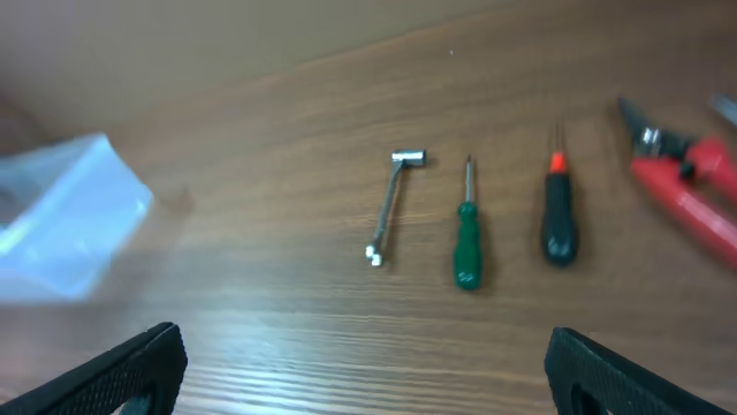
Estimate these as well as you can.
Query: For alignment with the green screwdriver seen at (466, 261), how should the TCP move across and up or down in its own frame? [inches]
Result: The gripper should go 2.6 in to the right and 2.5 in down.
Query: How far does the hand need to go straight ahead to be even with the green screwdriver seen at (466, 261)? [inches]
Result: That'd be 5.4 in.
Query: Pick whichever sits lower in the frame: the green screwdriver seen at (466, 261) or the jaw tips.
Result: The jaw tips are lower in the frame.
